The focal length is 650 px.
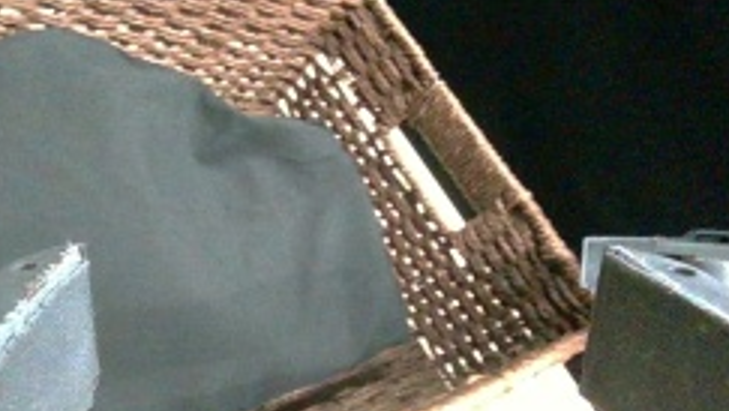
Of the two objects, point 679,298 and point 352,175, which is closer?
point 679,298

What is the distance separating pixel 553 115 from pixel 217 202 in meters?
1.142

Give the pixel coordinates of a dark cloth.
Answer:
(55,238)

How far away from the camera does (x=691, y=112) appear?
4.044 ft

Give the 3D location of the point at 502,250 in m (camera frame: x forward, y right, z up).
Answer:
(0.389, 0.078, -0.027)

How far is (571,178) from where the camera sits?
135.1 centimetres

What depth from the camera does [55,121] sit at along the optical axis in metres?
0.252

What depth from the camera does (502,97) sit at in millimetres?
1394

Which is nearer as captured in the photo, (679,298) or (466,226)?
(679,298)

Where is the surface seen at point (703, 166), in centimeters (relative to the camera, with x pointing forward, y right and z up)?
(123.7, 59.5, 6.7)

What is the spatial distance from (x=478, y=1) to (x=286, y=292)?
1202 millimetres

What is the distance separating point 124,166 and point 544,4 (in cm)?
121.0

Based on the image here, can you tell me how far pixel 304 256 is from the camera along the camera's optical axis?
0.331 m

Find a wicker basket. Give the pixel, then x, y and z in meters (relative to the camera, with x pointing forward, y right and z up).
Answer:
(430, 250), at (0.414, 0.040, -0.029)

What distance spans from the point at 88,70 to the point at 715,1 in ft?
3.879

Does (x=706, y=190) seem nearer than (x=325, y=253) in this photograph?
No

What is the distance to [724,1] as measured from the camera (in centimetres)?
117.7

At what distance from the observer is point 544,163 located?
1.373 m

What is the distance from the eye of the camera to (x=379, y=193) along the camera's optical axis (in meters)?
0.433
